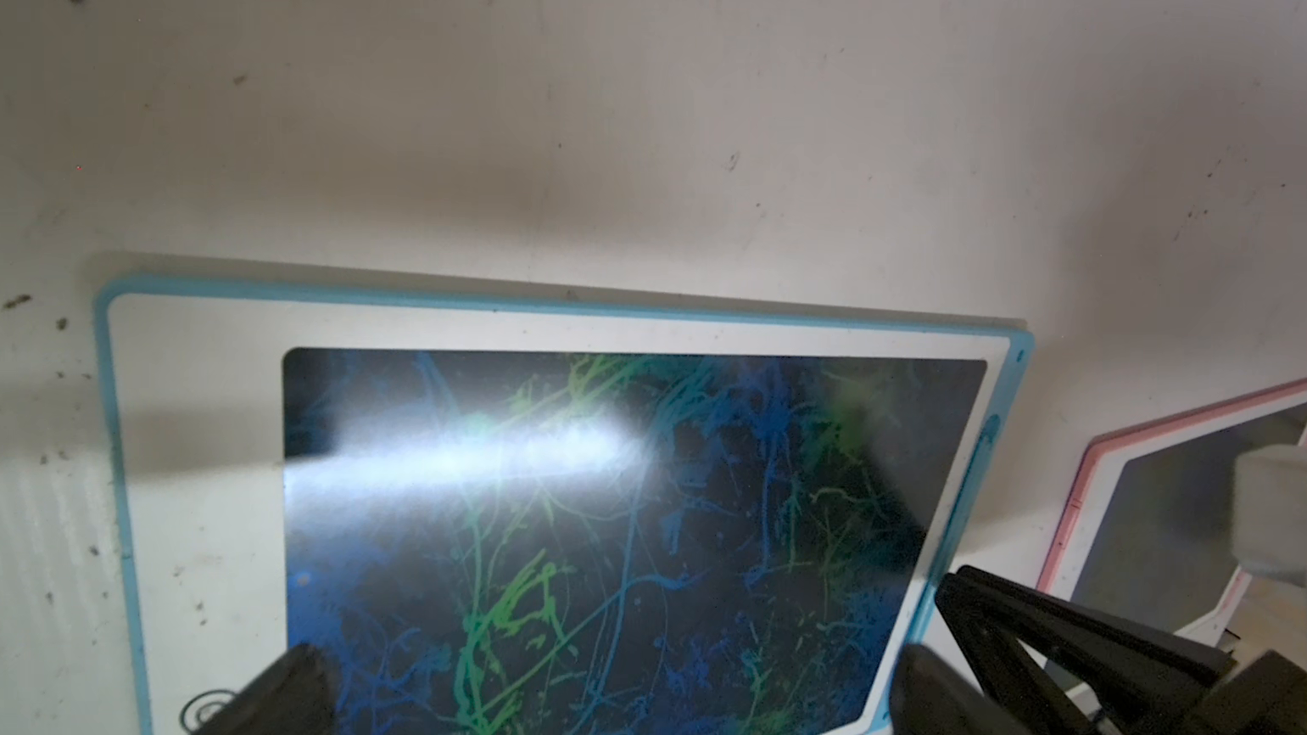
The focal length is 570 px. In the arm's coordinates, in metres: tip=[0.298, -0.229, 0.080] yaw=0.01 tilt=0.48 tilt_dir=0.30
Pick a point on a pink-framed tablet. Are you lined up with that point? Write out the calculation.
Pink-framed tablet: pixel (1142, 561)
Spot straight below the gripper: (501, 480)
Gap right in the image ≈ 0.397 m
Gap up in the image ≈ -0.155 m
Image right, in the arm's axes = (cos(yaw), sin(yaw)) = (cos(0.01), sin(0.01)) = (1.000, 0.010)
Image up, in the arm's axes = (-sin(yaw), cos(yaw)) = (-0.010, 1.000)
Move = gap right · image right + gap up · image up = 0.397 · (1.000, 0.010) + (-0.155) · (-0.010, 1.000) = (0.399, -0.151) m
New position = tip + move = (0.298, -0.229) + (0.399, -0.151) = (0.697, -0.380) m
Distance to move = √(0.399² + (-0.151)²) = 0.427 m
Lined up (within 0.02 m)? 0.427 ≥ 0.02, so no
